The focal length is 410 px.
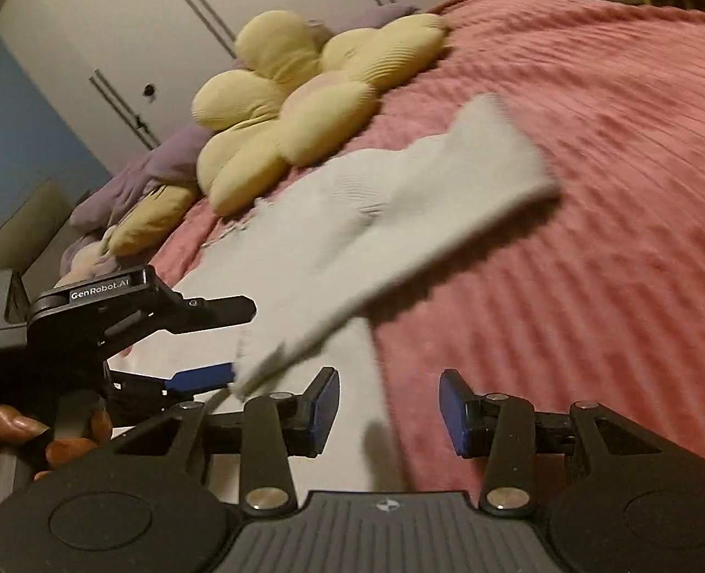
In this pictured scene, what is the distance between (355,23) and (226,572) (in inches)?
48.92

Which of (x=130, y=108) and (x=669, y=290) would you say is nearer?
(x=669, y=290)

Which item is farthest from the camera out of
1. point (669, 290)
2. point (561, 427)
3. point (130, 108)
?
point (130, 108)

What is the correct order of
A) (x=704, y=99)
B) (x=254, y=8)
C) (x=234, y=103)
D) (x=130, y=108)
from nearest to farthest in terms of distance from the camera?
1. (x=704, y=99)
2. (x=234, y=103)
3. (x=254, y=8)
4. (x=130, y=108)

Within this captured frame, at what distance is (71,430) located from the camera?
0.18m

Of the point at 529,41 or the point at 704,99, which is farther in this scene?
the point at 529,41

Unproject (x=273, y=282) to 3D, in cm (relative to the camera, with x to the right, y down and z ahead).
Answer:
(-6.8, -0.3, 35.0)

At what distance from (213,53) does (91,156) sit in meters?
1.14

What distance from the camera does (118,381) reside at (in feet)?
0.76

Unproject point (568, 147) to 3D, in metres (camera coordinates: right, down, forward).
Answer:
(0.135, -0.088, 0.222)

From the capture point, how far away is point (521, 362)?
6.04 inches

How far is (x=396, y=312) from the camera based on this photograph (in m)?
0.22

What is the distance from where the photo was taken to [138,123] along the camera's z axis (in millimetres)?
2163

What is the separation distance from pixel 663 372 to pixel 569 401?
37 millimetres

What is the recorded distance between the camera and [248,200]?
584 mm

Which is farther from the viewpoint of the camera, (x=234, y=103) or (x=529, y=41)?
(x=234, y=103)

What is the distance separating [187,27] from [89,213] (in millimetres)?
1349

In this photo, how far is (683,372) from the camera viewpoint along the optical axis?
10.5 cm

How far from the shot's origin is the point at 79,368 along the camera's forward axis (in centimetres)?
19.5

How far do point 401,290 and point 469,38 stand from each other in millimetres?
483

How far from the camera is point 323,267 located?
30.3 centimetres

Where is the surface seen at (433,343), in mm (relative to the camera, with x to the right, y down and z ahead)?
(38, 27, 192)

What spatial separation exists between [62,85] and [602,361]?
3.01 metres
